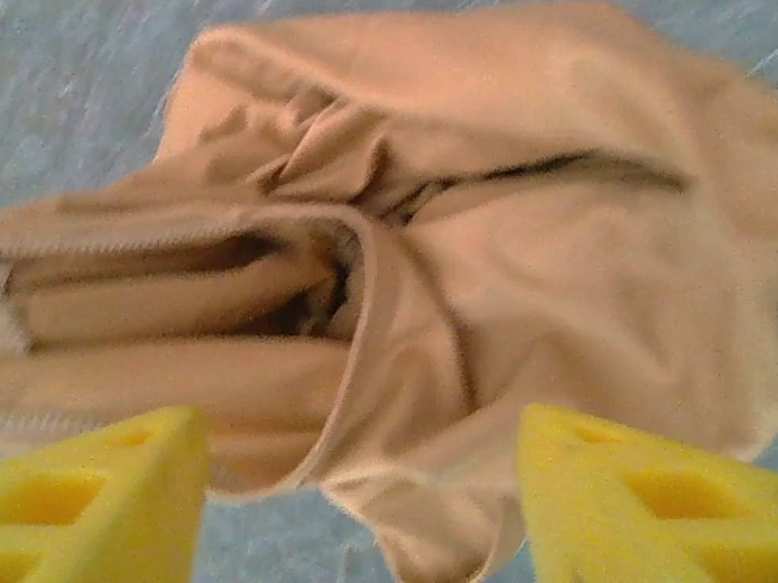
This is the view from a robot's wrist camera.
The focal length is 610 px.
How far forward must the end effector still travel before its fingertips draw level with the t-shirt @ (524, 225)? 98 mm
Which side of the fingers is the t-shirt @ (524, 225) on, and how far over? right 51 mm
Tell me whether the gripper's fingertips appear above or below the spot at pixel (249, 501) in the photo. above
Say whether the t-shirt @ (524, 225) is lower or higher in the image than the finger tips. higher
